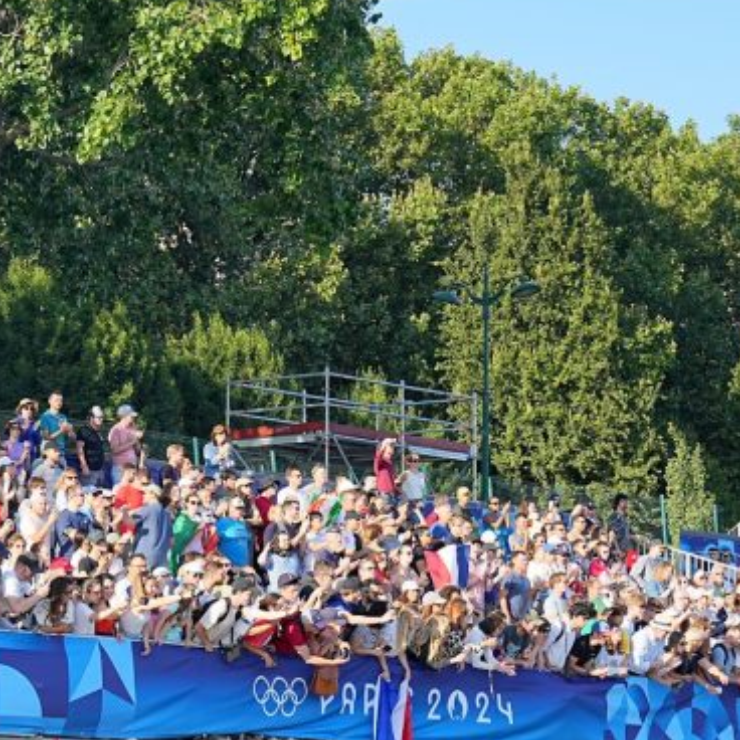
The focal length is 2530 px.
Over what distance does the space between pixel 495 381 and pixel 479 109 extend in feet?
39.5

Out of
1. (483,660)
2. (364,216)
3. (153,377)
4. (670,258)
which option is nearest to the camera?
(483,660)

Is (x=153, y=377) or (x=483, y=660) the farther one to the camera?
(x=153, y=377)

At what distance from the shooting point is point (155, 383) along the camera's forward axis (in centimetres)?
5962

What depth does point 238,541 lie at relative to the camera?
26109 millimetres

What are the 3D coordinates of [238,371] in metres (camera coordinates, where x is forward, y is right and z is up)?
(61.24, -3.19, -0.02)

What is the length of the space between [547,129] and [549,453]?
1435 cm

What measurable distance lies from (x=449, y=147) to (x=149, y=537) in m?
51.0

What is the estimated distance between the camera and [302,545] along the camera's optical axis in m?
25.8

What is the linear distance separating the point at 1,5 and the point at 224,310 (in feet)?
90.5

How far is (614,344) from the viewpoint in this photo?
66550 millimetres

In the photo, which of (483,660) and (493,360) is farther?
(493,360)

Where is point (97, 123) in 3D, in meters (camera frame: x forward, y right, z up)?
(36.61, -3.95, 3.57)

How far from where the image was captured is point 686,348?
2996 inches

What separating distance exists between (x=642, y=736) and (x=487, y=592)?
2.42 meters

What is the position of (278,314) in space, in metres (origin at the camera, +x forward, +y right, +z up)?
(68.02, -2.46, 1.49)

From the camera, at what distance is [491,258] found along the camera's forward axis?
69.0 meters

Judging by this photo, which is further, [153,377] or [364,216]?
[153,377]

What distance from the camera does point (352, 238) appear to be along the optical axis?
6959 cm

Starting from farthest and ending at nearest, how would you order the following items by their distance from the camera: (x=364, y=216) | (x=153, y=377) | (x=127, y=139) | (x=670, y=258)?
(x=670, y=258) > (x=153, y=377) > (x=364, y=216) > (x=127, y=139)

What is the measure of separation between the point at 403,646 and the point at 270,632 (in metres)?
1.64

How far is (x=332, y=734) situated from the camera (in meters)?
23.1

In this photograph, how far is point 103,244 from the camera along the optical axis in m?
42.6
